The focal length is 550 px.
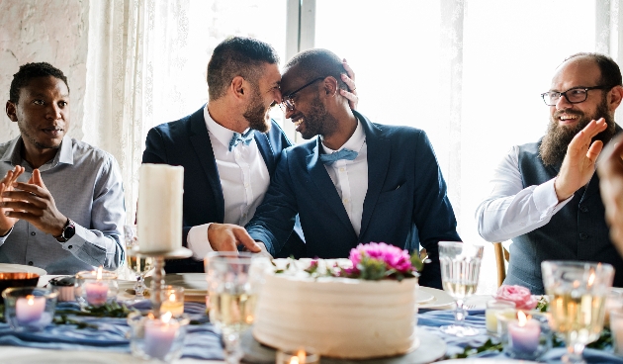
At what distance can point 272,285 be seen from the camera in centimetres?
117

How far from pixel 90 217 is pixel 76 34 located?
1.49m

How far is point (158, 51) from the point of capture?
3900 mm

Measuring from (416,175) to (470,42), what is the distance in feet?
5.04

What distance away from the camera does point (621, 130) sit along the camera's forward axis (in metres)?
2.90

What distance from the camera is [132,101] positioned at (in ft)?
12.6

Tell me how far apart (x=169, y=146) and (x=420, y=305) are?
1.66m

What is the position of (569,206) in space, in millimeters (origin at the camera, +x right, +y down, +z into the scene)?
(1248, 117, 2688)

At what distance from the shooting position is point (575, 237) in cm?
266

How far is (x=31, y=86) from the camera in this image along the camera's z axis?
2.94m

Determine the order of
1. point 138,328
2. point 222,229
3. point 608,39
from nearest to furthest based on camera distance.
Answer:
point 138,328 → point 222,229 → point 608,39

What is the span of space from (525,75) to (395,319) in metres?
3.13

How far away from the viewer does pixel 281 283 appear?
114 centimetres

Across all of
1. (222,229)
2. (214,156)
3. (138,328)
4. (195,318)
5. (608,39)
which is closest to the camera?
(138,328)

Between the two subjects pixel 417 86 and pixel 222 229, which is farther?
pixel 417 86

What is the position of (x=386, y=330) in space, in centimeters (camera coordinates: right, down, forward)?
(15, 30, 113)

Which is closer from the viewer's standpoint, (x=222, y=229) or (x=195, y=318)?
(x=195, y=318)

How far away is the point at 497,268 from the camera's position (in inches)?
118

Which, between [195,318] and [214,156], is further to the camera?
[214,156]

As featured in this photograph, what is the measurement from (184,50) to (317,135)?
1.48 metres

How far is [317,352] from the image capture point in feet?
3.63

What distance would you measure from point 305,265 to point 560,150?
1989 millimetres

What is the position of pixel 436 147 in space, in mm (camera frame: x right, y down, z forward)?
(853, -233, 3779)
